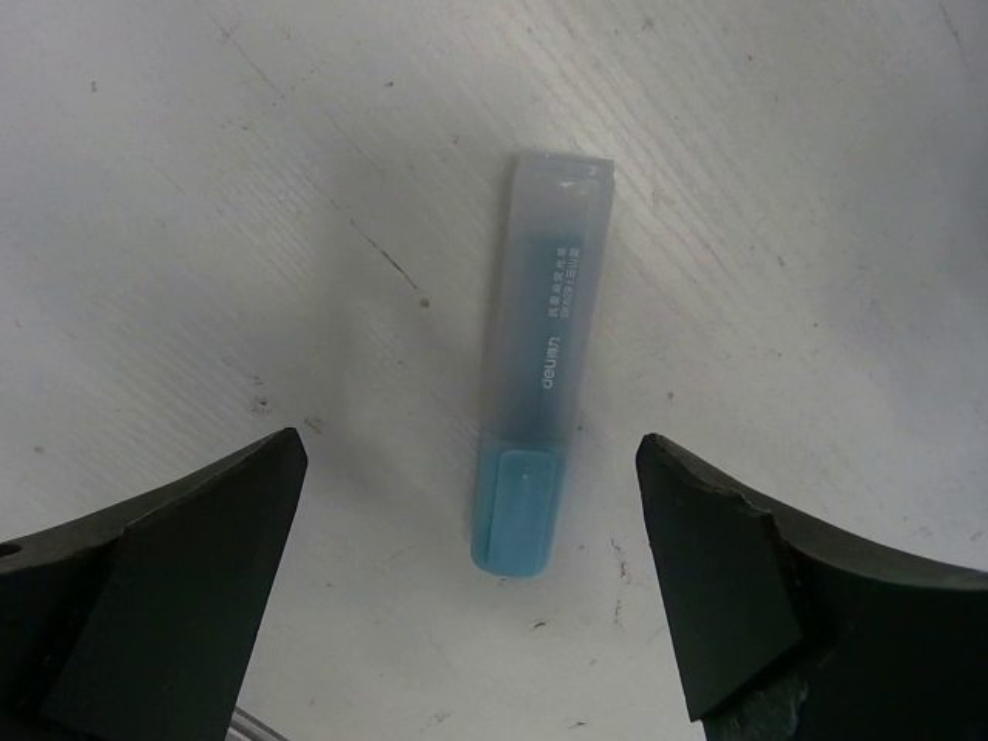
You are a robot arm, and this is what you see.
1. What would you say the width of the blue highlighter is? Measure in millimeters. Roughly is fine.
The true width of the blue highlighter is 25 mm.
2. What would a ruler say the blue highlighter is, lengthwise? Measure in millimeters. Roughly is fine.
At full length, the blue highlighter measures close to 114 mm.
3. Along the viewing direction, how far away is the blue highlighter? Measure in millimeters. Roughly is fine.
Relative to the camera, the blue highlighter sits at a depth of 143 mm.
